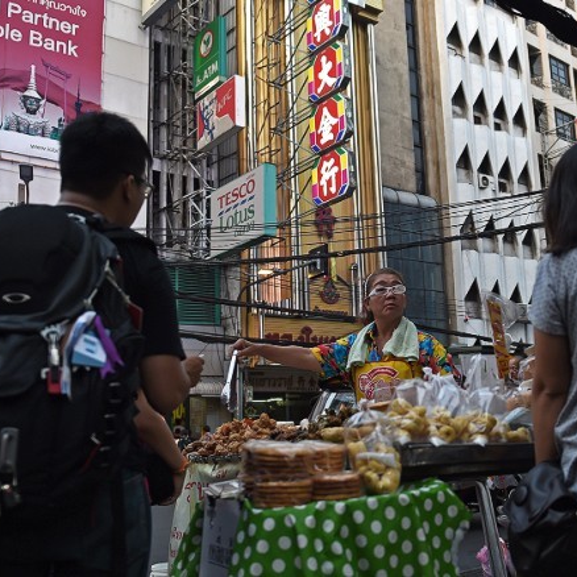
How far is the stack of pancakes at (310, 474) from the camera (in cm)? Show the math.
Edge pixels: (241, 475), (360, 475)
Physical size ≈ 36.5 cm
Apparent size = 360 - 241 = 119 px
Focal length ≈ 740 px
Depth = focal length * physical size / apparent size = 740 * 36.5 / 119 = 227.0 cm
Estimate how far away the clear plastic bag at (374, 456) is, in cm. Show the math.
Edge pixels: (365, 435), (392, 493)
Physical size ≈ 20.6 cm
Apparent size = sqrt((392 - 365)^2 + (493 - 435)^2) = 64 px
Depth = focal length * physical size / apparent size = 740 * 20.6 / 64 = 238.2 cm
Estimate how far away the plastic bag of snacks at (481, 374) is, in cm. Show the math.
Edge pixels: (464, 381), (503, 381)
Physical size ≈ 19.8 cm
Apparent size = 503 - 464 = 39 px
Depth = focal length * physical size / apparent size = 740 * 19.8 / 39 = 375.7 cm
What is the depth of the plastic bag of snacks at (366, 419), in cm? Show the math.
Edge pixels: (342, 431), (390, 401)
Physical size ≈ 21.0 cm
Apparent size = sqrt((390 - 342)^2 + (431 - 401)^2) = 57 px
Depth = focal length * physical size / apparent size = 740 * 21.0 / 57 = 272.6 cm
